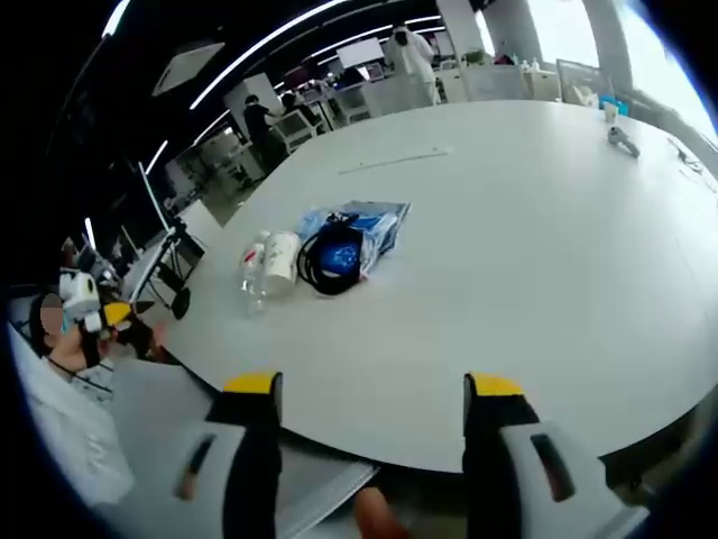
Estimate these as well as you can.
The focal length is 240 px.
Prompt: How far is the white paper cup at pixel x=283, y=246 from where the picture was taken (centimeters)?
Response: About 34.1 cm

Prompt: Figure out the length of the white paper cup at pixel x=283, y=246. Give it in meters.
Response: About 0.101 m

